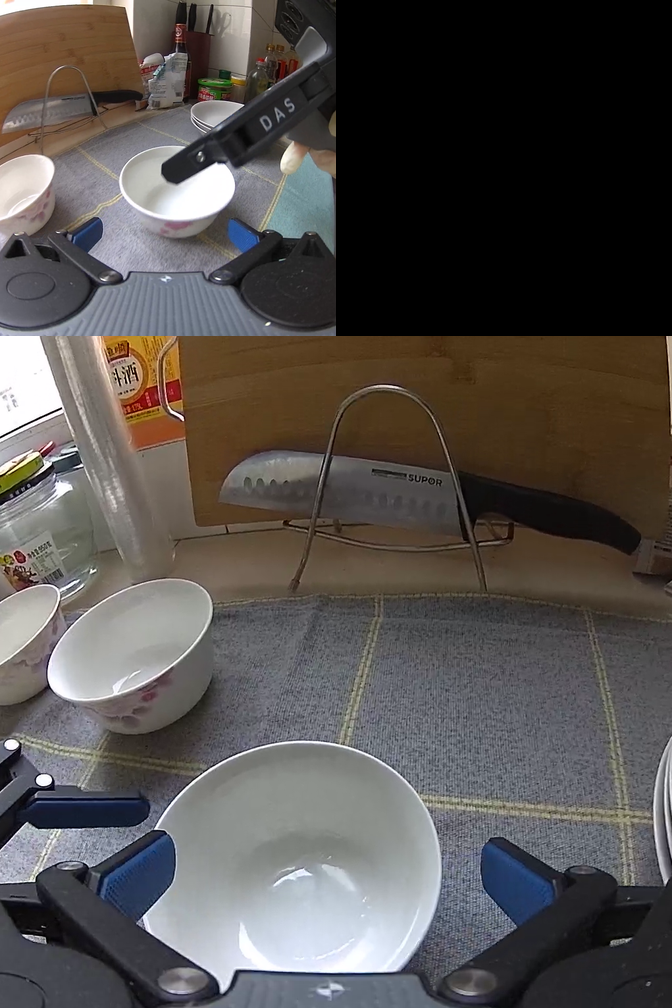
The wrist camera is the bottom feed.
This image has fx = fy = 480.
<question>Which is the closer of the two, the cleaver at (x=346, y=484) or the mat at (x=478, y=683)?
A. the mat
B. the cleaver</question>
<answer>A</answer>
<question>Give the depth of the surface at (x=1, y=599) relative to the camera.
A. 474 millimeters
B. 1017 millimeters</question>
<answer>A</answer>
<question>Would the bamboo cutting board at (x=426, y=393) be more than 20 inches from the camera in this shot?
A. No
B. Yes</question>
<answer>A</answer>
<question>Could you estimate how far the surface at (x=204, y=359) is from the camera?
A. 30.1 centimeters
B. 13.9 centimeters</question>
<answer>A</answer>
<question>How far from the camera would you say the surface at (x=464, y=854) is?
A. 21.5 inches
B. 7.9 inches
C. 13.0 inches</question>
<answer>B</answer>
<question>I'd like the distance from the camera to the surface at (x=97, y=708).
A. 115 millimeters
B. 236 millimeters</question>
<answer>B</answer>
